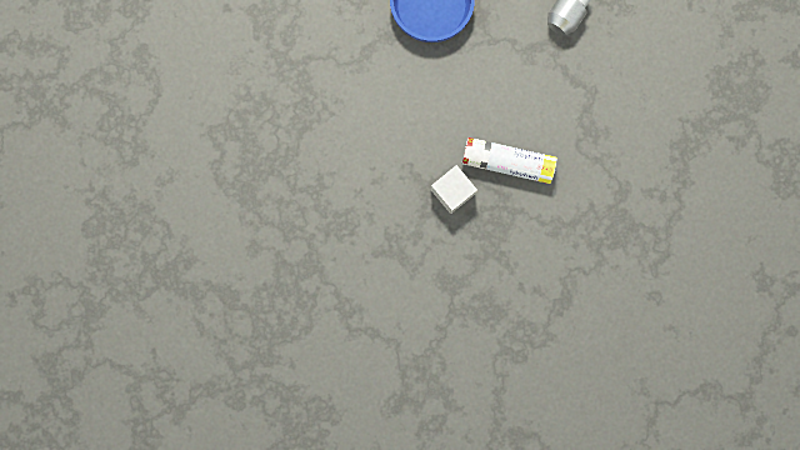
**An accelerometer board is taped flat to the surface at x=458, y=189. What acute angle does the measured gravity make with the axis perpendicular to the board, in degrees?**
~0 degrees

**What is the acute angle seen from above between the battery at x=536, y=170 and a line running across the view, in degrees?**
~13 degrees

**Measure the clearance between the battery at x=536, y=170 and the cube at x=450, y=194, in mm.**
~6 mm

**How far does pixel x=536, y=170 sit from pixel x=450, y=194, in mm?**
~69 mm

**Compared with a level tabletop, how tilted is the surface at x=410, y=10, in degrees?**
~0 degrees

